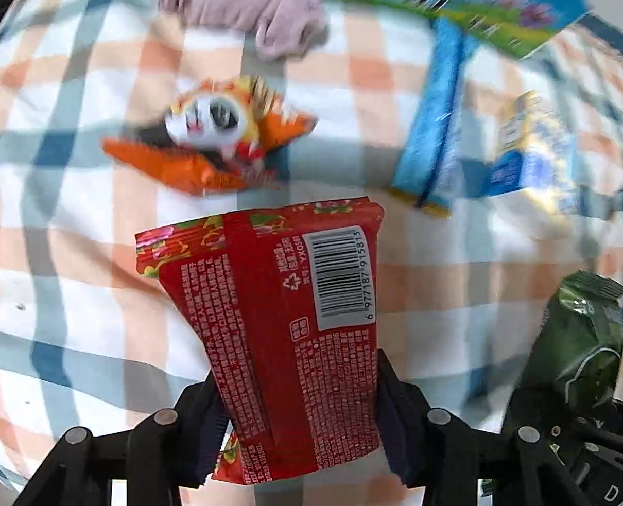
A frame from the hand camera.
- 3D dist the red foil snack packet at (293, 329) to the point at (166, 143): 11.2cm
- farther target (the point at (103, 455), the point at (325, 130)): the point at (325, 130)
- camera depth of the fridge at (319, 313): not in this picture
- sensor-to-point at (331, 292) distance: 8.7cm
